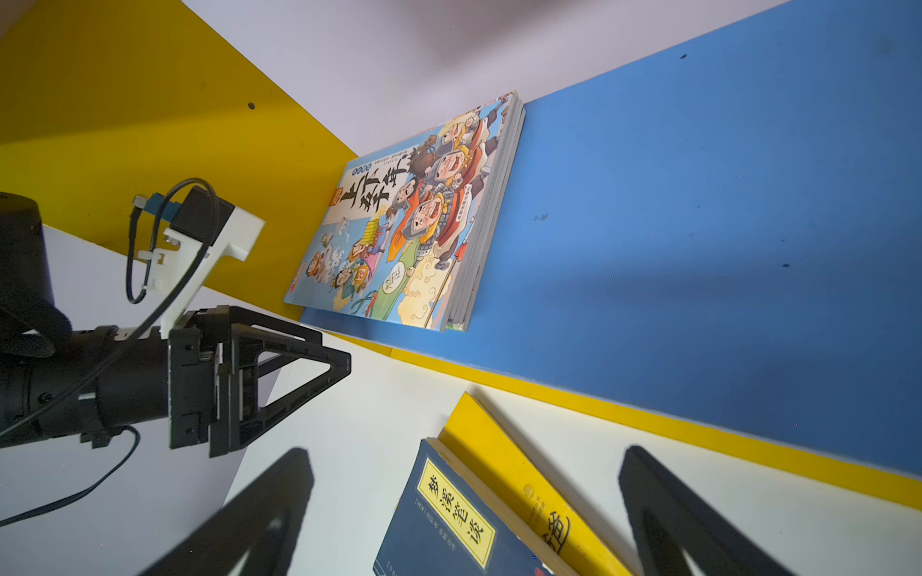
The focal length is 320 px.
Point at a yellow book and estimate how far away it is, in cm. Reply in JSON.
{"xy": [472, 435], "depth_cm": 32.5}
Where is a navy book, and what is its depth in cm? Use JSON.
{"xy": [456, 533], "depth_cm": 28.2}
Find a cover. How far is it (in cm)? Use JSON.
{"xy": [385, 253], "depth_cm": 25.6}
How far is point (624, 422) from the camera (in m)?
0.256
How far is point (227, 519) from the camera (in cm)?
6.9
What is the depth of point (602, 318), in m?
0.157
